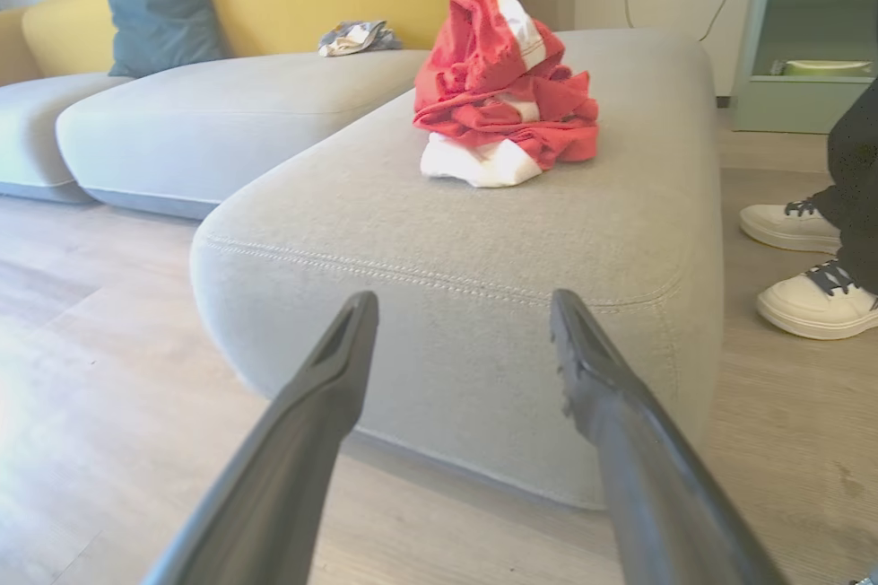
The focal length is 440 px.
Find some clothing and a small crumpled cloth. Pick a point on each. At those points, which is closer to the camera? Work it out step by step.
Clothing: at (502, 92), depth ≈ 42.0 cm
Small crumpled cloth: at (353, 37), depth ≈ 111.7 cm
Compare the depths: 42.0 < 111.7
Closer: clothing
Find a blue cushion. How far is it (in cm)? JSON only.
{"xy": [160, 9], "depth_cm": 136.2}
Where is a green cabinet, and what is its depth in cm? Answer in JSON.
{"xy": [803, 30], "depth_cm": 136.5}
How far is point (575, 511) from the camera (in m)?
0.515
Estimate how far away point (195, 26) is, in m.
1.386
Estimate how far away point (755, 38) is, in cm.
134.6
